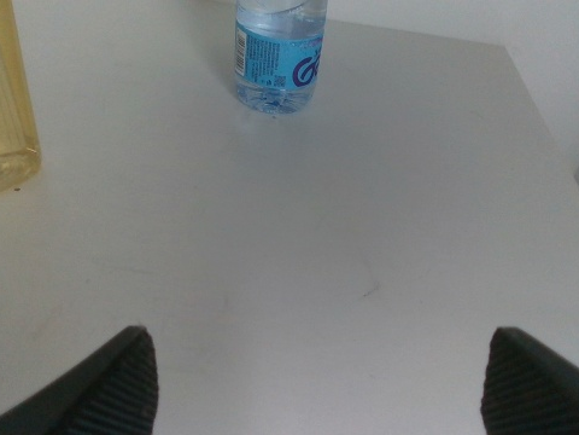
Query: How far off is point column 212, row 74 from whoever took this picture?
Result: About 47.3 centimetres.
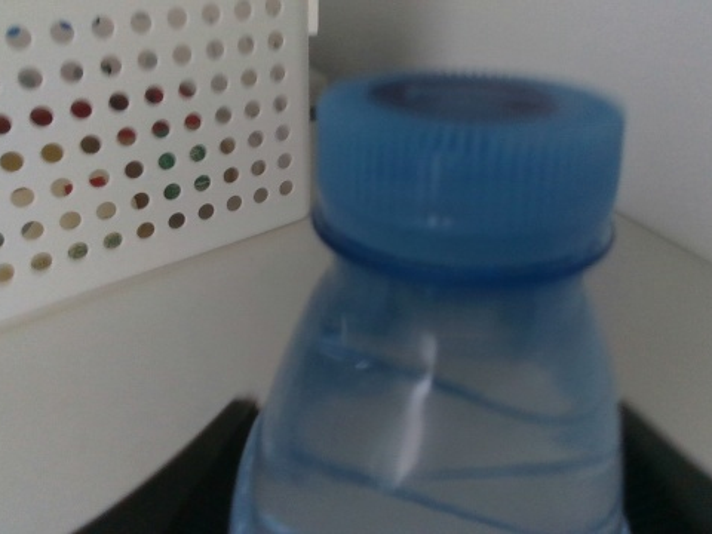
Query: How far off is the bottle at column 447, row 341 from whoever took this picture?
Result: About 33.6 centimetres.
